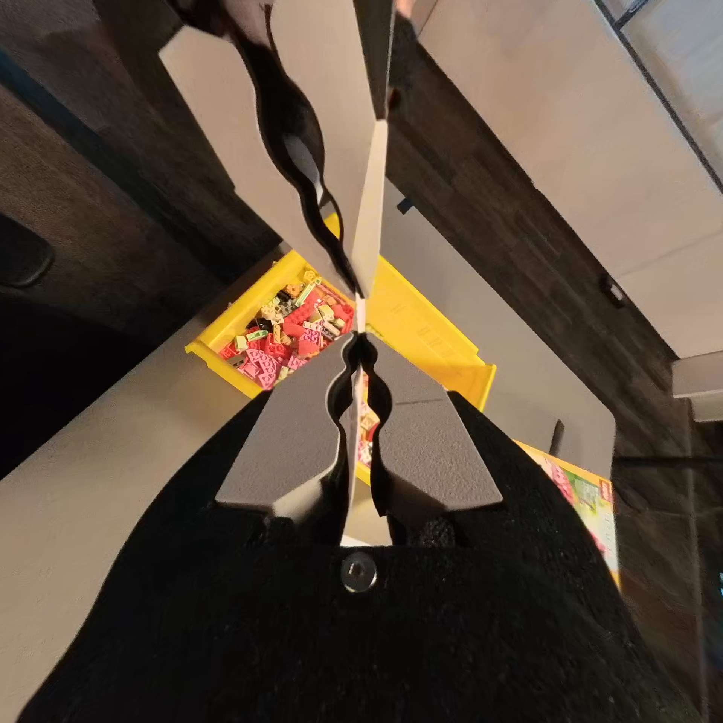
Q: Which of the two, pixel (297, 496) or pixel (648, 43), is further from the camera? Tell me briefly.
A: Pixel (648, 43) lies farther out.
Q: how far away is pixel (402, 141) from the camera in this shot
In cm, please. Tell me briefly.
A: 174.7 centimeters or so.
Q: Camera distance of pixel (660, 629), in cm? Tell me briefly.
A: Looks like 165.3 centimeters.
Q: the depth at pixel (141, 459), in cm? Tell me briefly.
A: I'd say 28.6 centimeters.
